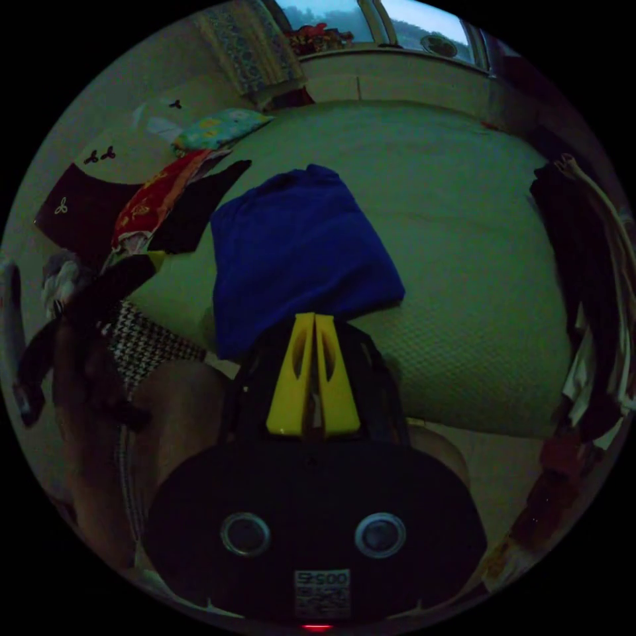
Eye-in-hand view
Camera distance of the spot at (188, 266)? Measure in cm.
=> Approximately 60.9 cm
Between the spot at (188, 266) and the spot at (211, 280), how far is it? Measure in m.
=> Approximately 0.201 m
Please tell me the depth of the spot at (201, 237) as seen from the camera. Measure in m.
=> Approximately 0.639 m
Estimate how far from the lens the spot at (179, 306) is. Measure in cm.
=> Approximately 55.8 cm
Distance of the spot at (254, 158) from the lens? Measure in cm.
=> Approximately 79.2 cm
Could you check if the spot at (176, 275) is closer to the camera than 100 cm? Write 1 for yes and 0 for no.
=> 1
